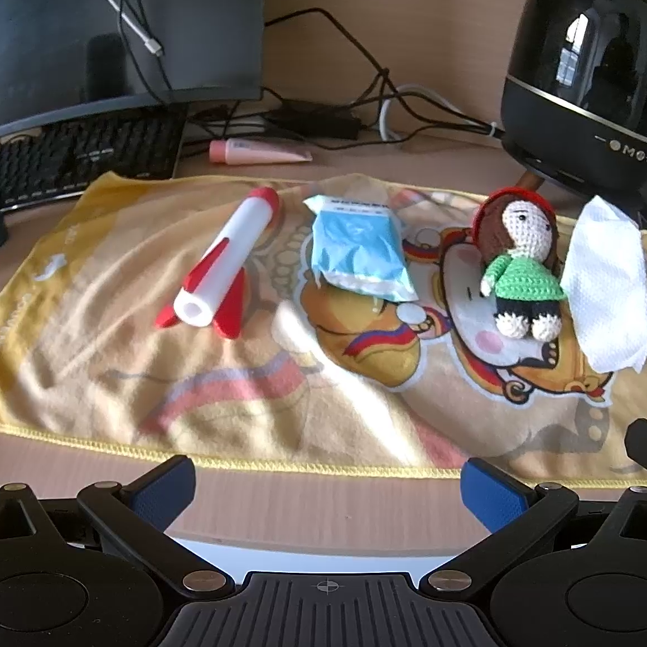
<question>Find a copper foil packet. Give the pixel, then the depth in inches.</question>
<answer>I can't find the copper foil packet in this picture.</answer>
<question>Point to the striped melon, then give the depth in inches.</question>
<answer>This image doesn't seem to have a striped melon in it.</answer>
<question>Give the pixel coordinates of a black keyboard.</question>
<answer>(x=81, y=157)</answer>
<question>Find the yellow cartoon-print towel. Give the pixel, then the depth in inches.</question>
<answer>(x=64, y=347), 10.3 inches</answer>
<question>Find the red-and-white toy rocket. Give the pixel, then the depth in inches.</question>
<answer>(x=222, y=264), 11.3 inches</answer>
